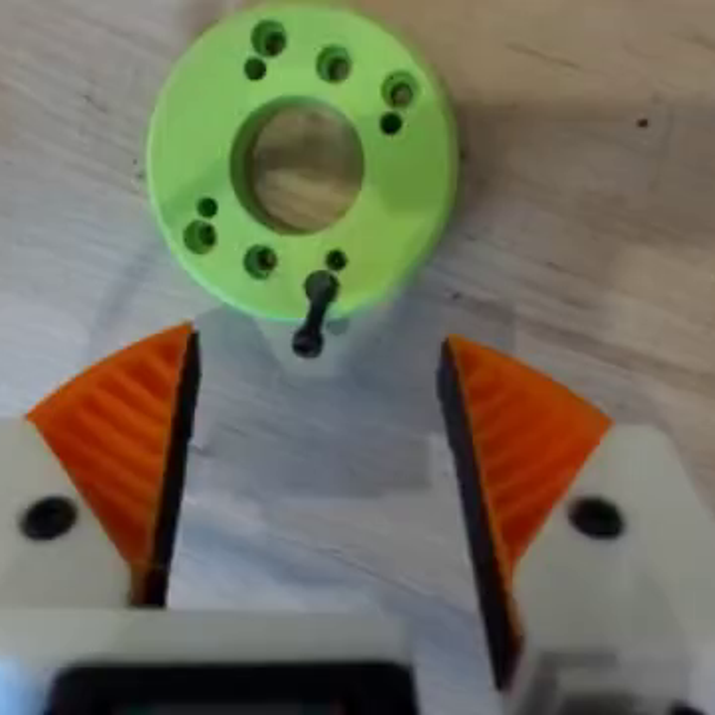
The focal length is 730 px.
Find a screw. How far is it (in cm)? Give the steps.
Location: (312, 314)
Opposite edges: (304, 355), (325, 273)
Span in pixels = sqrt((325 - 304)**2 + (355 - 273)**2) = 85 px
Actual span ~ 2.5 cm
Depth = focal length * actual span / span in pixels = 730 * 2.5 / 85 = 21.5 cm
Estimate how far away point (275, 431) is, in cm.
23.9
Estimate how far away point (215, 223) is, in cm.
20.9
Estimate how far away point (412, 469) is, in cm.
23.5
